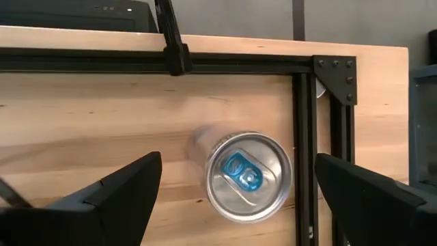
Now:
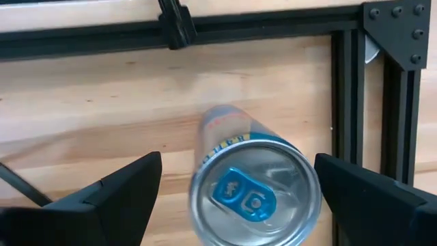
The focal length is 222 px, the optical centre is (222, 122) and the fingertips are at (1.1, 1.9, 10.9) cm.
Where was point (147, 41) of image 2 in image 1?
[152, 67]
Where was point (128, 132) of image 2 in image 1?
[124, 143]
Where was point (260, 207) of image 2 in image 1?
[252, 181]
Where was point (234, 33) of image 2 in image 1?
[221, 67]
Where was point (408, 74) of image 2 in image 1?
[346, 108]
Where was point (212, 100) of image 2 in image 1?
[200, 120]
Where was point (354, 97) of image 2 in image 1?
[309, 123]
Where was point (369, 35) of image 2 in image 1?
[318, 77]
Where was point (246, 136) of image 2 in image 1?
[246, 131]
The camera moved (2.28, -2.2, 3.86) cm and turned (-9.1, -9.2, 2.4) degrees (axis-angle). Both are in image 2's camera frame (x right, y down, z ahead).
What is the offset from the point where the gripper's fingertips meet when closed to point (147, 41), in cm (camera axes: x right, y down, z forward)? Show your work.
Match in image 1: (152, 67)
Lens distortion: small
Corrected for the turn = (152, 67) rotated by (9.1, 9.2, -2.4) degrees = (184, 33)
Disparity in x = 184 - 147 = 37 px
Pixels from centre = 184 - 222 = -38 px
Depth = (focal length * move right - pixels from centre * move ahead) / disparity = (222 * 2.28 - (-38) * 3.86) / 37 = (506.16 - (-146.68)) / 37 = 652.84 / 37 = 17.6 cm
Right of the camera = (x - centre x) * depth / focal length = (147 - 222) * 17.6 / 222 = -5.9 cm
Down from the camera = (y - centre y) * depth / focal length = (41 - 122) * 17.6 / 222 = -6.4 cm
From the fingertips = (right, down, depth) - fingertips = (-5.9, -6.4, 17.6) - (1.1, 1.9, 10.9) = (-7.0, -8.3, 6.7) cm
Would closing now pinch that exact spot? no
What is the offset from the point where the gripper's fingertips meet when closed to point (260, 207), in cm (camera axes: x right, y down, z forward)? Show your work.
Match in image 1: (252, 181)
Lens distortion: small
Corrected for the turn = (252, 181) rotated by (9.1, 9.2, -2.4) degrees = (290, 144)
Disparity in y = 144 - 207 = -63 px
Pixels from centre = 144 - 122 = 22 px
Depth = (focal length * move down - pixels from centre * move ahead) / disparity = (222 * (-2.2) - 22 * 3.86) / (-63) = (-488.4 - 84.92) / (-63) = -573.32 / (-63) = 9.1 cm
Right of the camera = (x - centre x) * depth / focal length = (260 - 222) * 9.1 / 222 = 1.6 cm
Down from the camera = (y - centre y) * depth / focal length = (207 - 122) * 9.1 / 222 = 3.5 cm
From the fingertips = (right, down, depth) - fingertips = (1.6, 3.5, 9.1) - (1.1, 1.9, 10.9) = (0.5, 1.6, -1.8) cm
Would closing now pinch that exact spot? yes
